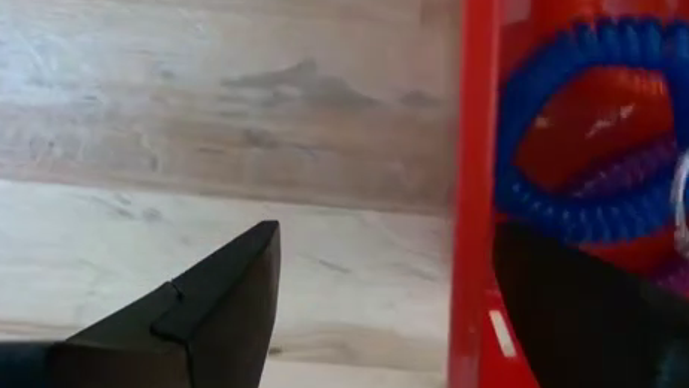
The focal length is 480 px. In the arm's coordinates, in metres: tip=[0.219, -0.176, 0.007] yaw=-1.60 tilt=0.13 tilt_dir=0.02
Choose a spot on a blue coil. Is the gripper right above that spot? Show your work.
Blue coil: at (643, 44)
Going straight down, the gripper lands at: (382, 207)
Error right in the image ≈ 0.052 m
Error up in the image ≈ 0.043 m
Image right, in the arm's axes = (cos(yaw), sin(yaw)) = (cos(-1.60), sin(-1.60)) = (-0.029, -1.000)
Image up, in the arm's axes = (-sin(yaw), cos(yaw)) = (1.000, -0.029)
Move = error right × image right + error up × image up = 0.052 × (-0.029, -1.000) + 0.043 × (1.000, -0.029) = (0.041, -0.053) m
New position = tip + move = (0.219, -0.176) + (0.041, -0.053) = (0.260, -0.229) m
Distance to move = √(0.041² + (-0.053)²) = 0.067 m
Lined up (within 0.02 m)? 0.067 ≥ 0.02, so no
